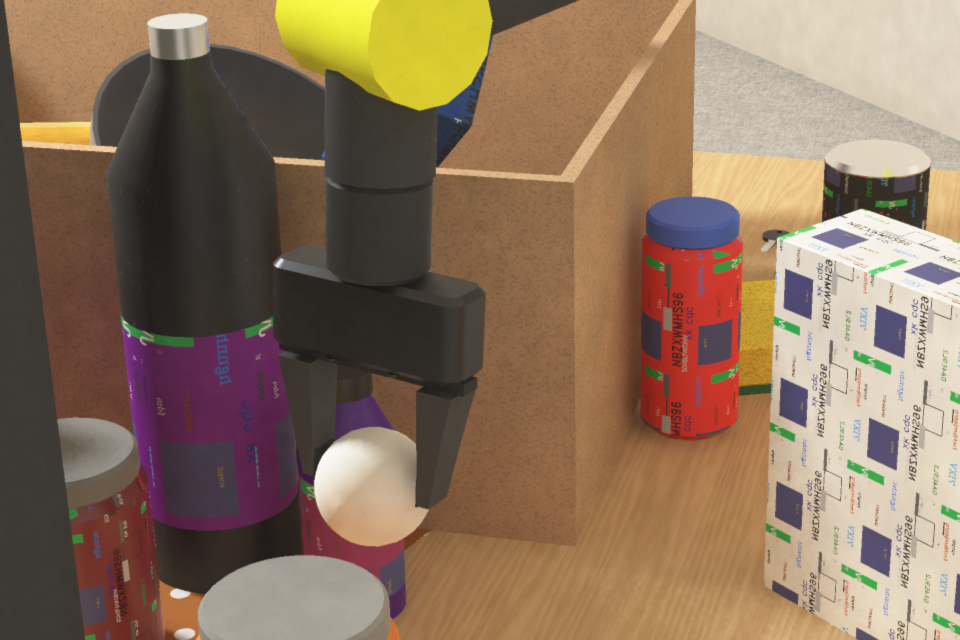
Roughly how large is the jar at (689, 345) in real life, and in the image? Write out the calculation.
Actual span: about 15.2 cm
Edge pixels: (688, 439), (693, 196)
Span in the image = sqrt((693 - 688)^2 + (439 - 196)^2) = 243 px
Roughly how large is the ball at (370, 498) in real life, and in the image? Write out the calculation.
Actual span: about 5.5 cm
Edge pixels: (358, 430), (379, 545)
Span in the image = sqrt((379 - 358)^2 + (545 - 430)^2) = 117 px
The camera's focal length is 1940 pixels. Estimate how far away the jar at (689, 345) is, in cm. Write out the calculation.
Distance from the camera = focal length * actual span / span in the image = 1940 * 15.2 / 243 = 121.3 cm
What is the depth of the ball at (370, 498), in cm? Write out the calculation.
Distance from the camera = focal length * actual span / span in the image = 1940 * 5.5 / 117 = 91.2 cm
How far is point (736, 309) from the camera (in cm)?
119.4
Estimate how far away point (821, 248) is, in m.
0.961
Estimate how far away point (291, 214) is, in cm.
106.7
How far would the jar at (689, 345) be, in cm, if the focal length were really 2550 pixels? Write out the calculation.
Distance from the camera = focal length * actual span / span in the image = 2550 * 15.2 / 243 = 159.5 cm
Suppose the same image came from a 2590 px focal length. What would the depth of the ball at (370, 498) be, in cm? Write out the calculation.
Distance from the camera = focal length * actual span / span in the image = 2590 * 5.5 / 117 = 121.8 cm
